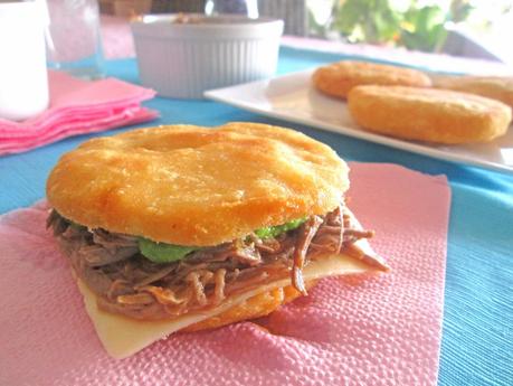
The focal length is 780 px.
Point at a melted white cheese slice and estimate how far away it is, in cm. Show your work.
Position in the image: (153, 331)
Endpoints: (97, 333), (366, 264)
Size in pixels = sqrt((366 - 97)^2 + (333 - 264)^2) = 278 px
True size ≈ 8.9 cm
Distance = focal length * true size / size in pixels = 780 * 8.9 / 278 = 25.0 cm
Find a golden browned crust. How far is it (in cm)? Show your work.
Position in the image: (197, 181)
Endpoints: (47, 188), (347, 175)
Size in pixels = sqrt((347 - 47)^2 + (188 - 175)^2) = 300 px
True size ≈ 10.1 cm
Distance = focal length * true size / size in pixels = 780 * 10.1 / 300 = 26.3 cm
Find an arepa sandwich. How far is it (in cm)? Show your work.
Position in the image: (201, 227)
Endpoints: (57, 241), (349, 210)
Size in pixels = sqrt((349 - 57)^2 + (241 - 210)^2) = 294 px
True size ≈ 9.8 cm
Distance = focal length * true size / size in pixels = 780 * 9.8 / 294 = 26.0 cm
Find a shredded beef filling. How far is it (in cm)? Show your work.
Position in the image: (197, 267)
Endpoints: (78, 276), (369, 256)
Size in pixels = sqrt((369 - 78)^2 + (276 - 256)^2) = 292 px
True size ≈ 9.7 cm
Distance = focal length * true size / size in pixels = 780 * 9.7 / 292 = 25.9 cm
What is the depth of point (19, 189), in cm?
36.2
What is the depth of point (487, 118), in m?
0.394
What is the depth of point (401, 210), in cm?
33.1
